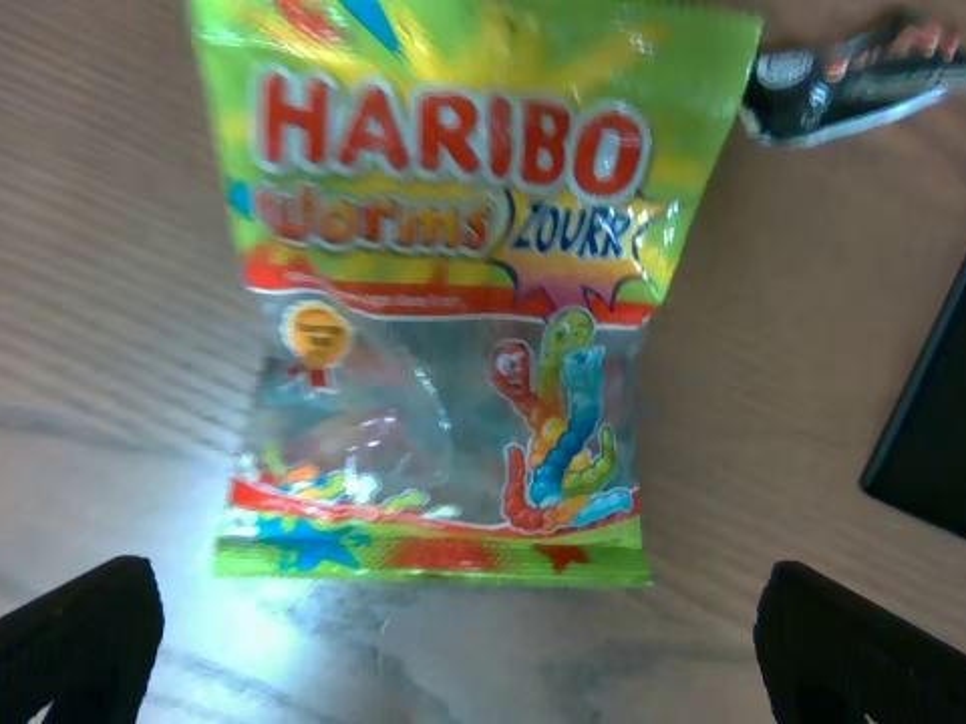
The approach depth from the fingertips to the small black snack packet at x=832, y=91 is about 14.7cm.
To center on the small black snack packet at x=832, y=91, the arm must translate right.
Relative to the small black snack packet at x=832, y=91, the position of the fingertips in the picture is lower.
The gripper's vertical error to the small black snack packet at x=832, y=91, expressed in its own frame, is 5.9cm up.
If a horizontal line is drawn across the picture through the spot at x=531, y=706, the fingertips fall above it.
